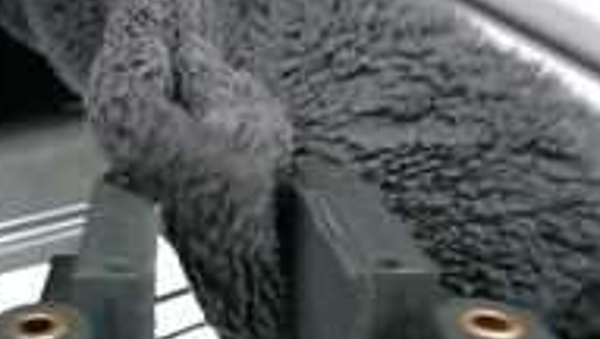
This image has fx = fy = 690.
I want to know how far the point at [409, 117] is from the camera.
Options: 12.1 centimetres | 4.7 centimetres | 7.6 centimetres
12.1 centimetres

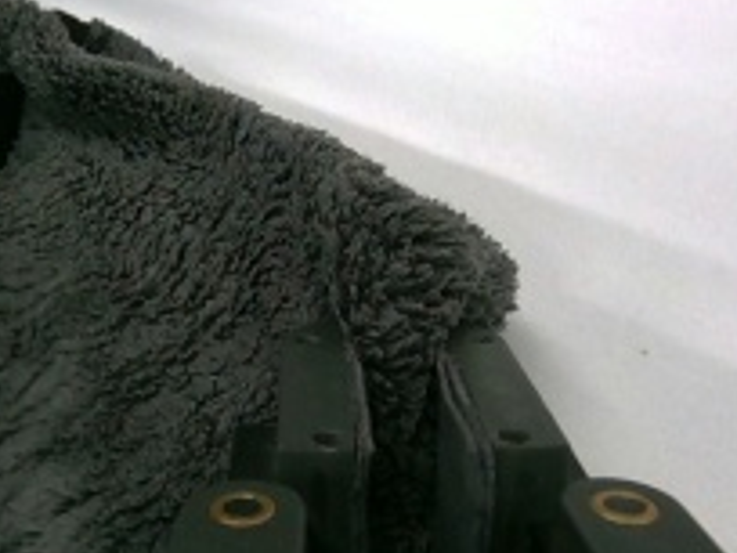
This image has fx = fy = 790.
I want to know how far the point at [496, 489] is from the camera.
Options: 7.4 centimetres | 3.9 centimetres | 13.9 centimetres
7.4 centimetres

